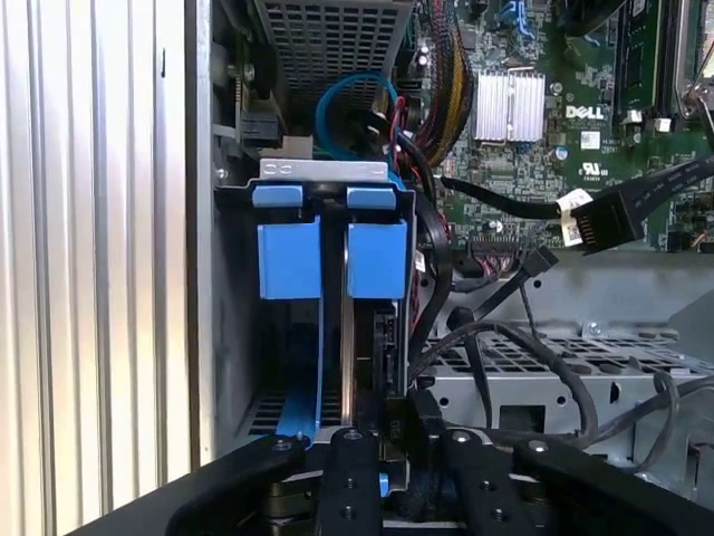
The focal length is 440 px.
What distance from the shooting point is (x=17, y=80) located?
0.948ft

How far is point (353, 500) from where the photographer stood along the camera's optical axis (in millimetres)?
83

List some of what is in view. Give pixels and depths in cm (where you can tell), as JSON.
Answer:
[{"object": "green circuit board", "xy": [658, 156], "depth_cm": 29.5}, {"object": "white tag", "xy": [571, 203]}, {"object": "white printed logo", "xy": [586, 112], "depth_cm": 28.9}, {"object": "black cable", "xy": [502, 198]}, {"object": "disk", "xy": [376, 260], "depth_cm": 15.4}]

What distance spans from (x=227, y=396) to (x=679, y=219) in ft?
1.028

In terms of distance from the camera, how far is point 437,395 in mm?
219

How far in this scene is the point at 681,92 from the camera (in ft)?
0.954

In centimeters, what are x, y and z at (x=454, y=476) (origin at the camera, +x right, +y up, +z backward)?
(2.1, -4.4, -9.5)

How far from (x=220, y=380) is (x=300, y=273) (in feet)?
0.171

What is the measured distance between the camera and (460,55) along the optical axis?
0.208m

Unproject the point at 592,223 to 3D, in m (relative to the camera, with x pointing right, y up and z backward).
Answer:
(0.065, 0.014, -0.121)

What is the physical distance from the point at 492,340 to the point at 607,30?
21.6 cm

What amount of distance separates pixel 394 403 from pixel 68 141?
28.3 cm

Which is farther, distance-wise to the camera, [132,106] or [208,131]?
[132,106]

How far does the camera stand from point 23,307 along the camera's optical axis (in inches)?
11.79

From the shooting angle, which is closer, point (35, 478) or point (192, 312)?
point (192, 312)

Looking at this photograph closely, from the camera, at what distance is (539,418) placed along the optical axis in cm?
22.6

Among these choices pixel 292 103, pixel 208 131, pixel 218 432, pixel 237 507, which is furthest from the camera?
pixel 292 103

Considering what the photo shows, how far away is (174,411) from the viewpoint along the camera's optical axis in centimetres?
31.2
